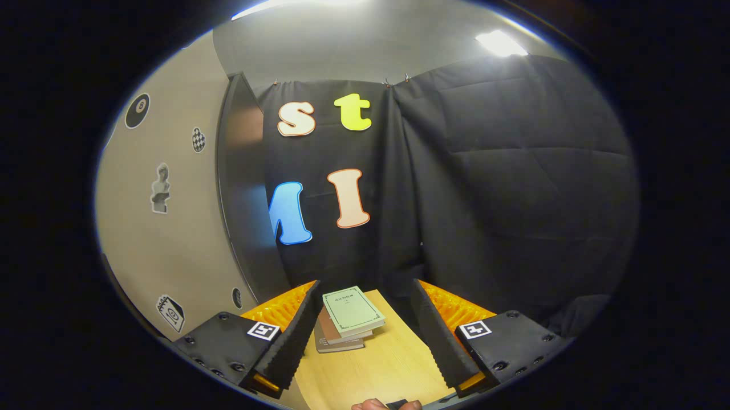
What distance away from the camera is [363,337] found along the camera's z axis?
0.491 m

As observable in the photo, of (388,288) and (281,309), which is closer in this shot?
(281,309)

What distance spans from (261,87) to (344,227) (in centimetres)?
100.5

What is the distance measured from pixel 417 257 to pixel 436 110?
912mm

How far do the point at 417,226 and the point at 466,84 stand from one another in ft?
3.041

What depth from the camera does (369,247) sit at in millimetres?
963

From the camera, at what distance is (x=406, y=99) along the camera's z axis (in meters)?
0.907

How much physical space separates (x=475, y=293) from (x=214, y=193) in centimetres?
104.4

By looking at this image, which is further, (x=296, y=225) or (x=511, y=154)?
(x=296, y=225)

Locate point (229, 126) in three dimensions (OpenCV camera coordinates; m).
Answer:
(-0.285, -0.198, 0.264)

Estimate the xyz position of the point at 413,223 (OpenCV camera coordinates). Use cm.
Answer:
(25.3, 8.6, 95.8)

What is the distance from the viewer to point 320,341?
473 mm

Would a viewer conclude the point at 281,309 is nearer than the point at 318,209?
Yes

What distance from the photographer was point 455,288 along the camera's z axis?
30.61 inches

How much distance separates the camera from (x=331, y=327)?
1.682 feet

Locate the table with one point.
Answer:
(370, 370)

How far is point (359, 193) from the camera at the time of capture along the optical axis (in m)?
0.926

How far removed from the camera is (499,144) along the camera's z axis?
0.563m
